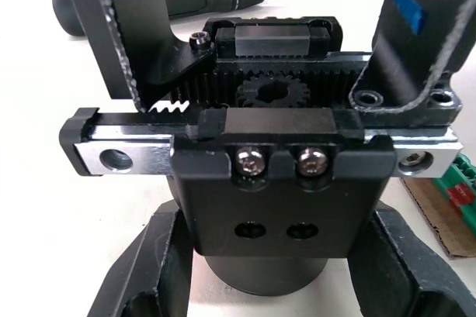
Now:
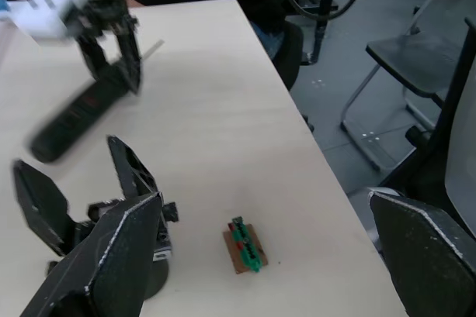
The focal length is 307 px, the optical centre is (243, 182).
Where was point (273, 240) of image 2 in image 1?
out of view
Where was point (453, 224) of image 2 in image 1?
on the gripper
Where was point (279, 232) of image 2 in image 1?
out of view
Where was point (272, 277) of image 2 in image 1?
out of view
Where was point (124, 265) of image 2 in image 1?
on the gripper
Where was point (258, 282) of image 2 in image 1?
out of view
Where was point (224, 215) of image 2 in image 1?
hidden
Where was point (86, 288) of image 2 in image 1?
on the gripper
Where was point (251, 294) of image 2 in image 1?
out of view
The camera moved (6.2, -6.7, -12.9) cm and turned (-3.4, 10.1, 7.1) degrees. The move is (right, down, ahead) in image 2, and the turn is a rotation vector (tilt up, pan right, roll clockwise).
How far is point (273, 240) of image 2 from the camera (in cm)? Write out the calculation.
Match in image 1: out of view, so can't triangulate
Estimated depth ~ 26.3 cm
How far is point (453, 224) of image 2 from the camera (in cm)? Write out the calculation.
Match in image 1: it moves with the camera, so can't triangulate
Estimated depth ~ 7.1 cm
